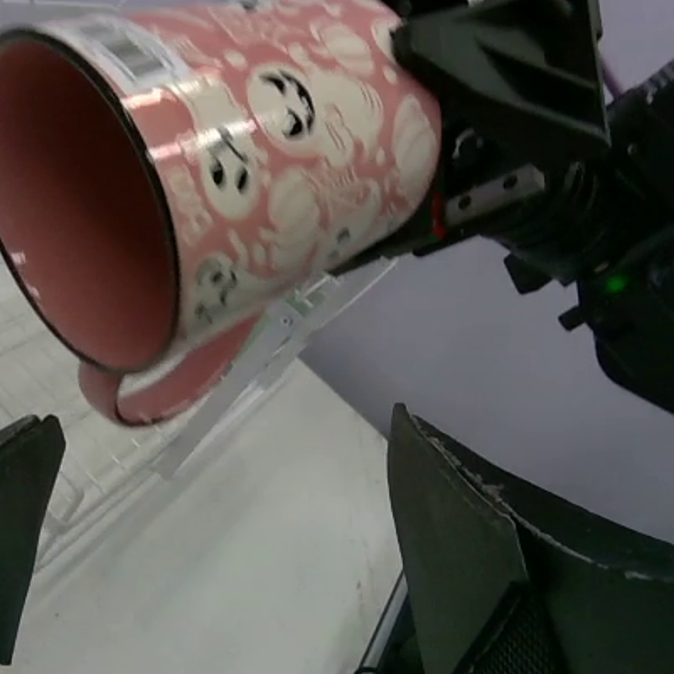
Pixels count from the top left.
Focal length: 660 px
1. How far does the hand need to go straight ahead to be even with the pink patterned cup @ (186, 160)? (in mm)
39 mm ahead.
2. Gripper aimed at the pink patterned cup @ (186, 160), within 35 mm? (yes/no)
No.
